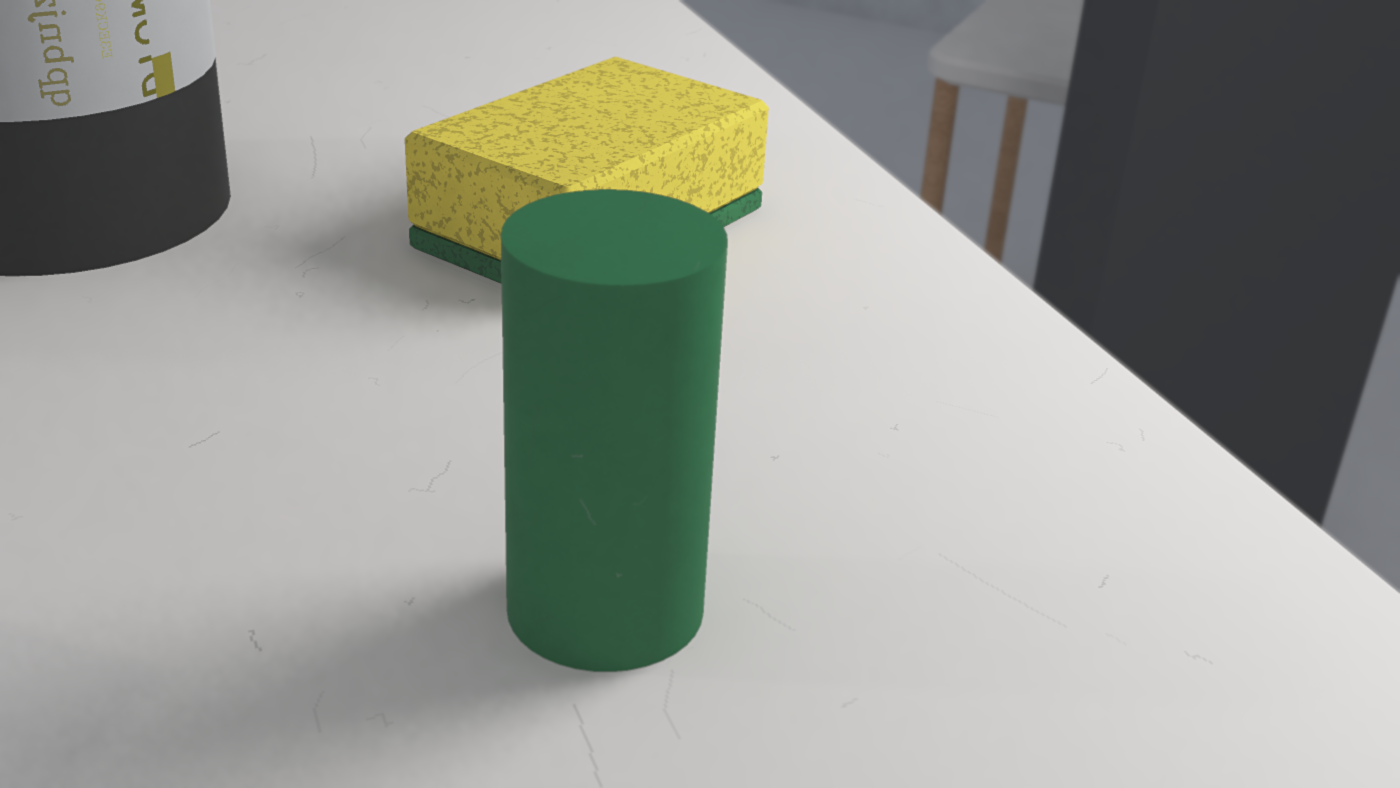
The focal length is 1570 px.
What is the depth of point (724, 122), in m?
0.413
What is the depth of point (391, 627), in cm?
27.7
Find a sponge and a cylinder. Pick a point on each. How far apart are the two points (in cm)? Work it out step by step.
Sponge: pixel (578, 150), depth ≈ 38.8 cm
Cylinder: pixel (609, 422), depth ≈ 24.4 cm
Difference across the image ≈ 6.7 cm
Depth difference = 38.8 - 24.4 = 14.4 cm
Total distance = sqrt(difference across the image^2 + depth difference^2) = sqrt(6.7^2 + 14.4^2) = 15.9 cm
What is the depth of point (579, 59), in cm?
54.5
